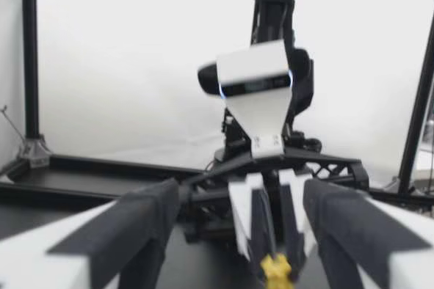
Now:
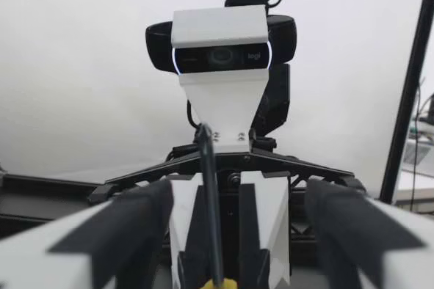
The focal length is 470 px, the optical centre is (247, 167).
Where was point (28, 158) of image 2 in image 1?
[71, 140]
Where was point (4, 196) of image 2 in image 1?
[51, 173]
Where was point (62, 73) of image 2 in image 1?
[101, 61]
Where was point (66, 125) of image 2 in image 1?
[104, 109]
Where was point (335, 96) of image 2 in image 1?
[356, 79]
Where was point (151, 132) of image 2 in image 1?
[182, 115]
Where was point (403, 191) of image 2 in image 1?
[421, 171]
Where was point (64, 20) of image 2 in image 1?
[102, 12]
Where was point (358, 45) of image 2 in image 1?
[378, 29]
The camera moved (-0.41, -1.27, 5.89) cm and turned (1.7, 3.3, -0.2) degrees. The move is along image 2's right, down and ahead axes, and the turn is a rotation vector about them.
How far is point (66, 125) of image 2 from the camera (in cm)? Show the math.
Match in image 1: (104, 109)
Lens distortion: small
Corrected for the turn = (104, 109) rotated by (-1.7, -3.3, 0.2) degrees = (75, 122)
Shift in x = 75 - 66 = 9 px, too small to triangulate
Depth ≈ 89.6 cm
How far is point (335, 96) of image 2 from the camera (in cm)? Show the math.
Match in image 1: (356, 79)
Lens distortion: small
Corrected for the turn = (356, 79) rotated by (-1.7, -3.3, 0.2) degrees = (328, 95)
Shift in x = 328 - 335 = -7 px, too small to triangulate
Depth ≈ 87.7 cm
